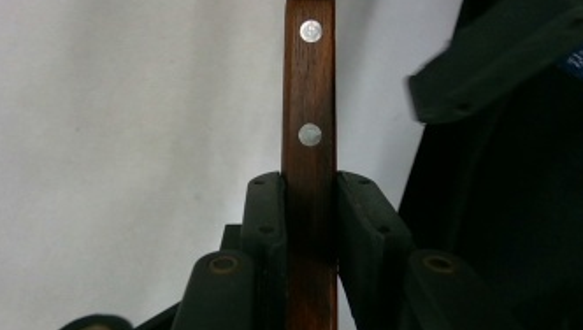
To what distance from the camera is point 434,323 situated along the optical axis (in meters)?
0.055

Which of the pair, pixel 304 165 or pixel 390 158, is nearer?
pixel 304 165

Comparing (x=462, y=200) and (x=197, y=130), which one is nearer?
(x=197, y=130)

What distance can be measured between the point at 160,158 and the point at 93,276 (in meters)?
0.057

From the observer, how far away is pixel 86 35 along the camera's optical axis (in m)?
0.155

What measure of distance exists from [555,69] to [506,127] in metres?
0.038

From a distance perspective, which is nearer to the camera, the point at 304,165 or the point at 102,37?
the point at 304,165

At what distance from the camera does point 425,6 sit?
0.588 feet

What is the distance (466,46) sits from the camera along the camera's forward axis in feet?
0.338

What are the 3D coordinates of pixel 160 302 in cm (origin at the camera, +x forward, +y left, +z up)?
(16.0, 5.6, -5.9)

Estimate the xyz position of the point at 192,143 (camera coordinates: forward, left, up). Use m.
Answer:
(0.162, 0.043, 0.009)

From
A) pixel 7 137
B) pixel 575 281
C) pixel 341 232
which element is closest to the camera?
pixel 341 232

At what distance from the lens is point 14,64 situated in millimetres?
151

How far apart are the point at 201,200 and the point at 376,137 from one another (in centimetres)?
8.3

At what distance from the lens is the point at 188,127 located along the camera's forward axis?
162mm

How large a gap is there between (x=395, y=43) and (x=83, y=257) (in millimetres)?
166

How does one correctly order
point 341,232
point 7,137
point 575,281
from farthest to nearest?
1. point 575,281
2. point 7,137
3. point 341,232

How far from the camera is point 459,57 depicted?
0.337ft

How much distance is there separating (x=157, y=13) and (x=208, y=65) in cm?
3.0

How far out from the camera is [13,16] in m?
0.151

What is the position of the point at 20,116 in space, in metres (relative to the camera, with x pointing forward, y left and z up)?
(0.151, 0.111, 0.020)

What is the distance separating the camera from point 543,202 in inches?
8.32

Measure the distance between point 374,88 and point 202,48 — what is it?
0.078 metres
